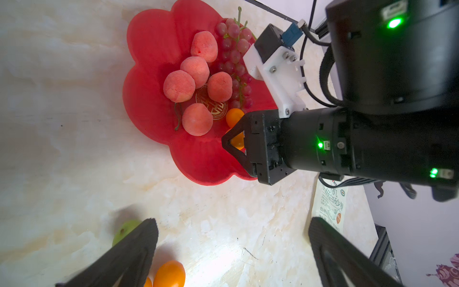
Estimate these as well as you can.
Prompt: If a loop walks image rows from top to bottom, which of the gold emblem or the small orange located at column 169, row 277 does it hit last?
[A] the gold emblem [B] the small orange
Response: [B]

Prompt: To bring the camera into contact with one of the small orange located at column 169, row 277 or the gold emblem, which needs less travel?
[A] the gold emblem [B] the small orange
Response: [B]

